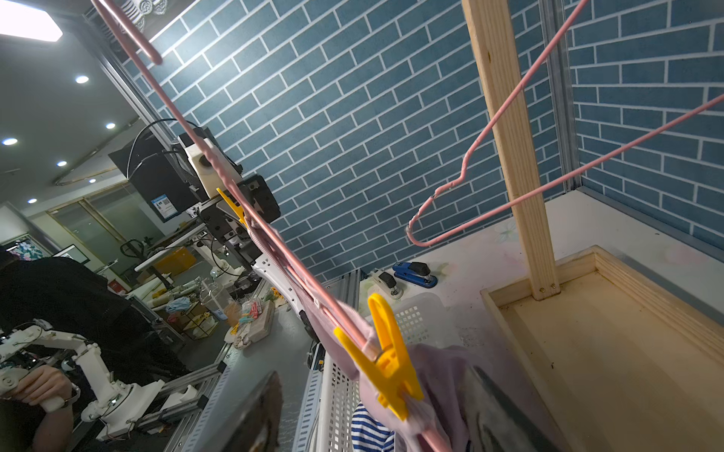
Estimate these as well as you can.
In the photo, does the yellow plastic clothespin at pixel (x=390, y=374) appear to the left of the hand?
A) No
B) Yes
A) No
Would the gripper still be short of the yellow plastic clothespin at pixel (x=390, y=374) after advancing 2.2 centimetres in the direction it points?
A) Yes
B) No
B) No
